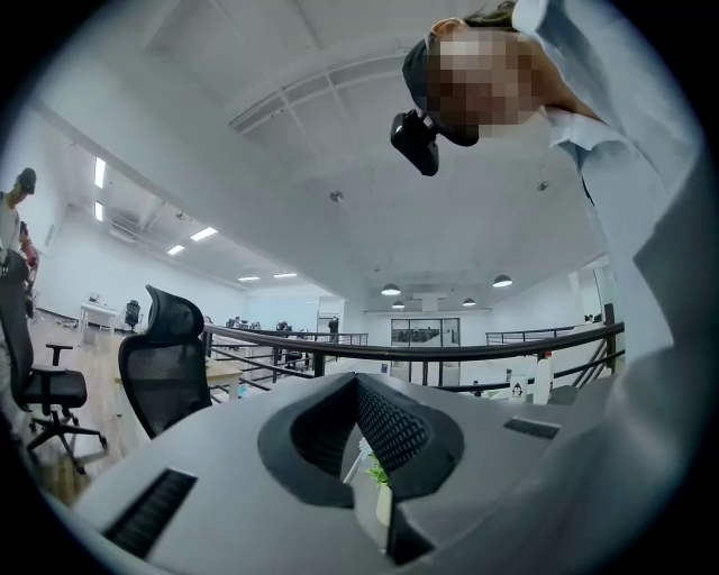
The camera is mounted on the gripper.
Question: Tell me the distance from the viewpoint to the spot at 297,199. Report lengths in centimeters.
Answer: 281.4

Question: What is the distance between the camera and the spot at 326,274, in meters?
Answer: 4.042

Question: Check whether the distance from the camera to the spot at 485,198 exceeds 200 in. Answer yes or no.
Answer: no

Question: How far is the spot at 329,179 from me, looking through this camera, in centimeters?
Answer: 266.2

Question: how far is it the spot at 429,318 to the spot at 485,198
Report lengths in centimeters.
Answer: 478.2

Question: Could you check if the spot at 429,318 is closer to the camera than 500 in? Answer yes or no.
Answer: yes

